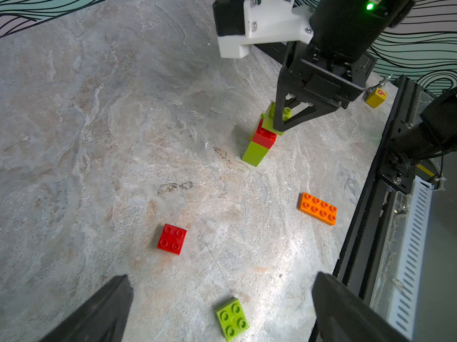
Question: Is the loose lime brick at (232, 319) right of the gripper or left of it?
Answer: right

Question: How far ahead, along the approach direction, is the loose lime brick at (232, 319) from the gripper fingers?
Answer: 7.7 cm

Question: The loose red brick at (172, 238) sits on which side of the fingers, left or right?
Answer: left

Question: In the approach direction, what's the distance between the fingertips and the loose red brick at (172, 238)?
Answer: 13.3 cm

